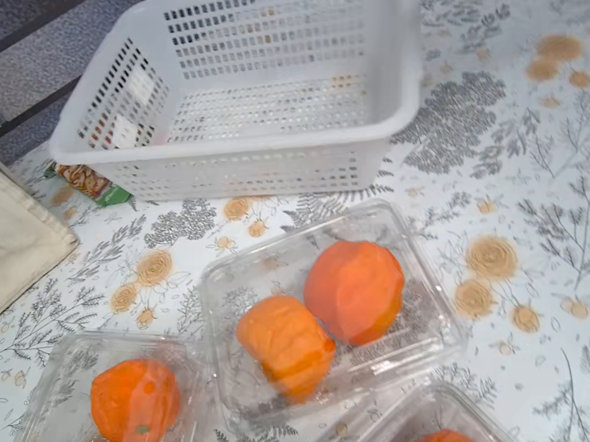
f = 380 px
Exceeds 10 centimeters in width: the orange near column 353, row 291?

No.

